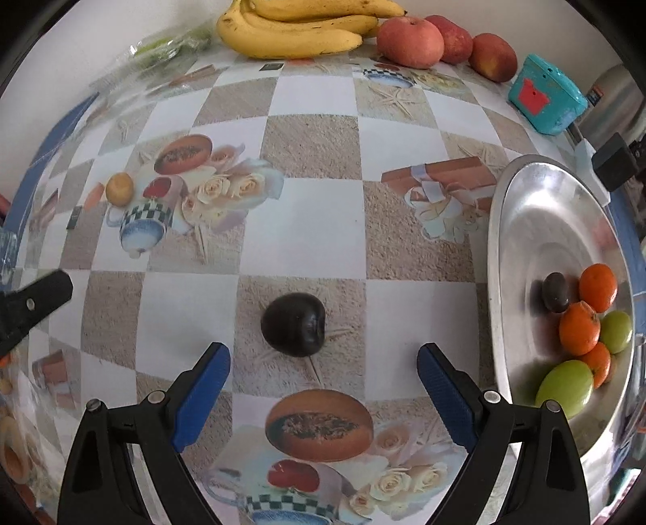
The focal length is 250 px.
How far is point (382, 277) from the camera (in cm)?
12.6
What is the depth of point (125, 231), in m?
0.136
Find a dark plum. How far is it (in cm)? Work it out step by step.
Location: (293, 324)
Opposite edges: (260, 323), (325, 325)
Apparent size = sqrt((325 - 260)^2 + (325 - 323)^2) = 65 px
True size ≈ 2.8 cm
Depth = focal length * true size / apparent size = 250 * 2.8 / 65 = 10.8 cm
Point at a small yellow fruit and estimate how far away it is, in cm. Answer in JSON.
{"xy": [119, 188], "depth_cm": 12.5}
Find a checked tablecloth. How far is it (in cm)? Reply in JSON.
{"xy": [306, 213], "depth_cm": 13.5}
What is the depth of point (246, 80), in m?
0.172
